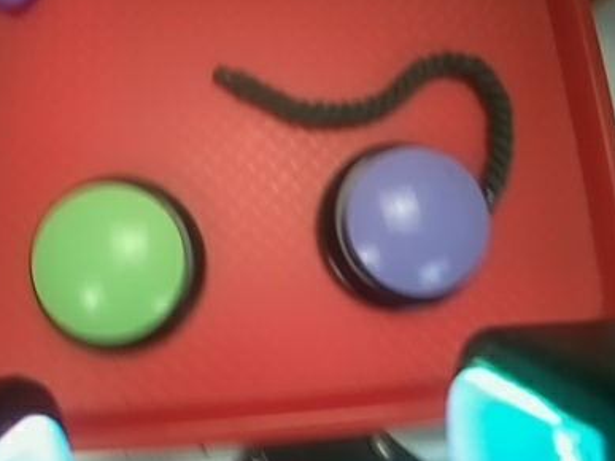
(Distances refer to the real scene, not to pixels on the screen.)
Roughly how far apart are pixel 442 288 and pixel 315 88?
127 millimetres

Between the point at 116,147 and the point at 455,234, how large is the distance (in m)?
0.177

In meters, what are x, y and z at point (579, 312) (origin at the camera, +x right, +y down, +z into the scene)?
(0.149, 0.045, 0.294)

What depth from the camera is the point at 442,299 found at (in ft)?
0.930

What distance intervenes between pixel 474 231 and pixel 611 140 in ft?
0.374

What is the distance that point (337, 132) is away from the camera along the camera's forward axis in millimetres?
288

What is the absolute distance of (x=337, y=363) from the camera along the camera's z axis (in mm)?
271

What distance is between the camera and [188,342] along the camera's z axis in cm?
26.1

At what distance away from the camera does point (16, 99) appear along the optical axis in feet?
0.875

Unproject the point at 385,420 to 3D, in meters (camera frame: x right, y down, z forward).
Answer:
(0.038, 0.093, 0.260)

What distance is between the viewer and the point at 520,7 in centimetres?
31.9

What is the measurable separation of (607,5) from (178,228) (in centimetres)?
30.4

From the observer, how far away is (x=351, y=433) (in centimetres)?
25.9

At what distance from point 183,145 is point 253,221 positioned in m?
0.055

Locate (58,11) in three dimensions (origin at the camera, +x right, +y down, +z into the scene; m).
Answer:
(-0.139, -0.123, 0.277)

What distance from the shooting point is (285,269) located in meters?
0.273

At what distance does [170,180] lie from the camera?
272mm

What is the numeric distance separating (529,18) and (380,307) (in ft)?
0.652
